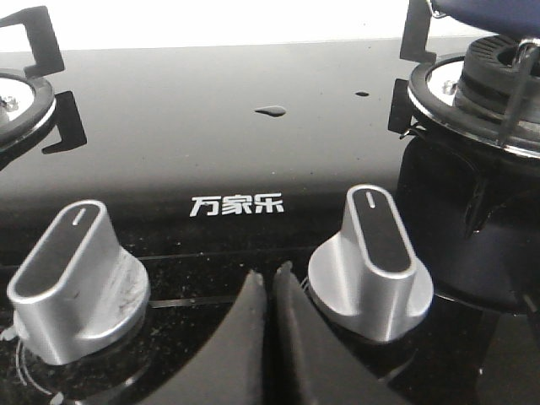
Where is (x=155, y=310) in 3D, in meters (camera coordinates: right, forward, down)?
(-0.044, 0.160, 0.048)

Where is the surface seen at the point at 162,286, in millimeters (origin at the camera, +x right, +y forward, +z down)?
(-44, 170, 41)

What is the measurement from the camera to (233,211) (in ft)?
0.688

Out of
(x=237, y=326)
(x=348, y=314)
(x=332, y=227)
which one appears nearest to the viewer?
(x=237, y=326)

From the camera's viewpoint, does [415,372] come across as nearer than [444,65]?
Yes

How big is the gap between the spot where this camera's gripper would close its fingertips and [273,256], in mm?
67

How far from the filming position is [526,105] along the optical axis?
248 millimetres

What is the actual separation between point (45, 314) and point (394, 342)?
111 millimetres

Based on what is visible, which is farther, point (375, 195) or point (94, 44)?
point (94, 44)

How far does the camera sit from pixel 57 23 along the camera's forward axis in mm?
475

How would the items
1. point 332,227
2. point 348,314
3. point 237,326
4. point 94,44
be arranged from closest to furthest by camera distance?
point 237,326 < point 348,314 < point 332,227 < point 94,44

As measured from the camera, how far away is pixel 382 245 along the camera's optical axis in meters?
0.129

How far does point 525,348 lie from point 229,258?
115 millimetres

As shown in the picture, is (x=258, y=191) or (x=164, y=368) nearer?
(x=164, y=368)

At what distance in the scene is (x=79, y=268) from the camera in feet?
0.406

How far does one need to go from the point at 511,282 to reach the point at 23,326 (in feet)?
0.583

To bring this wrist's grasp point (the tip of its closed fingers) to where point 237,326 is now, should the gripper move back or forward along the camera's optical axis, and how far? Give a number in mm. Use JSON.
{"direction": "back", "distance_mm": 33}

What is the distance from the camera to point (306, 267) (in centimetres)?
17.8

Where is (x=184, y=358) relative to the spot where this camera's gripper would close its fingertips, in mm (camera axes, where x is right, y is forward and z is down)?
(-29, 27, 26)

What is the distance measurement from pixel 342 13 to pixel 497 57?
24.9 centimetres

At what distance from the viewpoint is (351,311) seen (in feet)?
0.442

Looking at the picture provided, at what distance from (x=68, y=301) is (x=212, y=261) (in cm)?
7.0

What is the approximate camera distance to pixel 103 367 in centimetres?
14.1

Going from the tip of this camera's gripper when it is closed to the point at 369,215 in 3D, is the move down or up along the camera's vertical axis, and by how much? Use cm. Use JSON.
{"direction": "up", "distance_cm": 2.3}

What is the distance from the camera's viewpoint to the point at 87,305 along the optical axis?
0.127m

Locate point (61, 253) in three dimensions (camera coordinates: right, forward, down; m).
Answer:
(-0.062, 0.125, 0.020)
